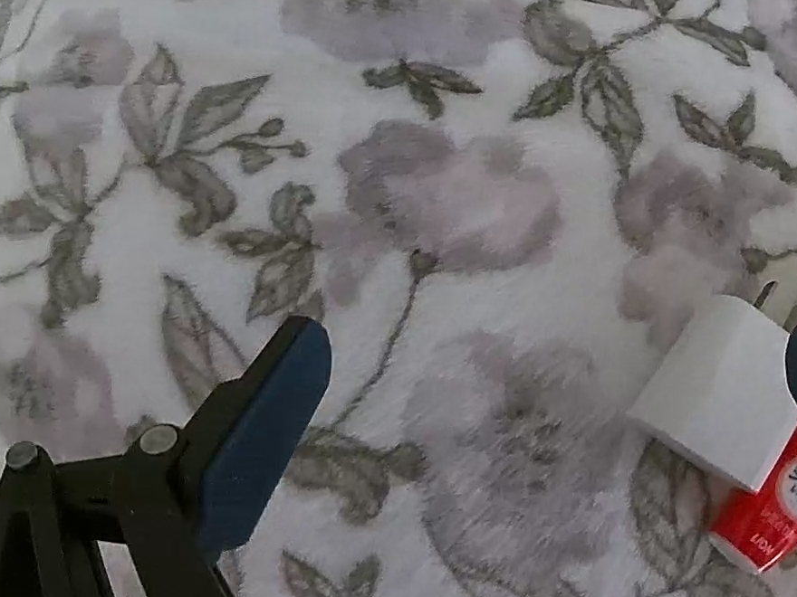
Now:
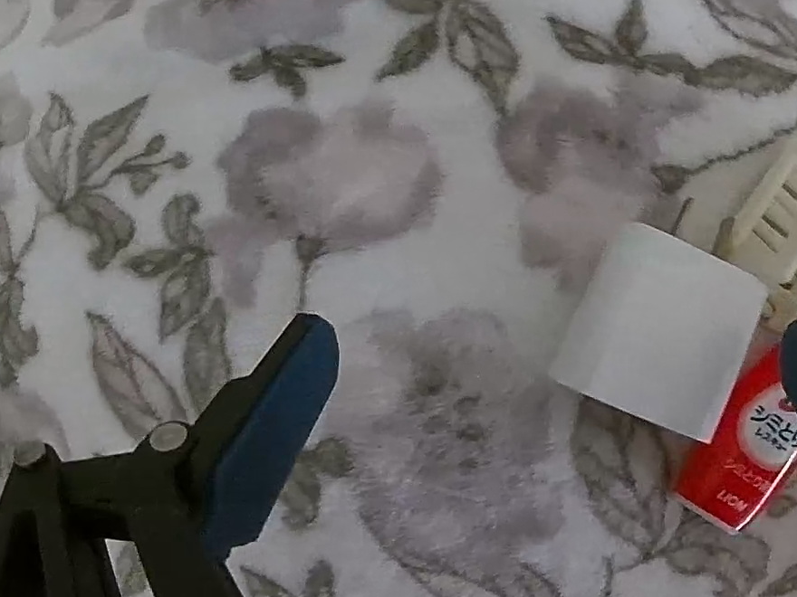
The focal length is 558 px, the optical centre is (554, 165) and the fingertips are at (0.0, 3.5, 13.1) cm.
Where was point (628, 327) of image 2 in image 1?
[705, 382]
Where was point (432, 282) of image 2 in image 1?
[535, 316]
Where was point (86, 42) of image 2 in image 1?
[207, 4]
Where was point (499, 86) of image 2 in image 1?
[625, 150]
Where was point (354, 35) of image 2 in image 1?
[497, 71]
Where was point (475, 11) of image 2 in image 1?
[612, 75]
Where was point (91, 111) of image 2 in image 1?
[203, 75]
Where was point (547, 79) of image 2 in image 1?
[667, 152]
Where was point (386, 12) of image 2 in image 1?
[532, 57]
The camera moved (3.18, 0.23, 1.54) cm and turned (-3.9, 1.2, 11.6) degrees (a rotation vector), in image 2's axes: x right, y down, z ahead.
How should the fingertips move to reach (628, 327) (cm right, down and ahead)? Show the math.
Match in image 1: (705, 382)
Lens distortion: too large to triangulate
Estimated depth ≈ 12.0 cm
Right of the camera = (x - centre x) · depth / focal length = (628 - 554) · 12.0 / 558 = 1.6 cm
Down from the camera = (y - centre y) · depth / focal length = (327 - 165) · 12.0 / 558 = 3.5 cm
Offset = (right, down, depth) - fingertips = (1.6, 3.5, 12.0) - (0.0, 3.5, 13.1) = (1.6, 0.0, -1.1) cm
Between the fingers? yes
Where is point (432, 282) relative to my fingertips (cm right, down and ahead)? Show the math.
Match in image 1: (535, 316)
Lens distortion: small
Without the rotation = (535, 316) rotated by (3.9, -1.2, -11.6) degrees = (550, 278)
Shift in x = 550 - 432 = 118 px
Pixels from centre = 550 - 554 = -4 px
Depth = (focal length · move right - pixels from centre · move ahead) / shift = (558 · 3.18 - (-4) · 1.54) / 118 = (1774.44 - (-6.16)) / 118 = 1780.6 / 118 = 15.1 cm
Right of the camera ≈ -3.4 cm
Down from the camera ≈ 3.3 cm
Offset = (right, down, depth) - fingertips = (-3.4, 3.3, 15.1) - (0.0, 3.5, 13.1) = (-3.4, -0.2, 2.0) cm
Between the fingers? no
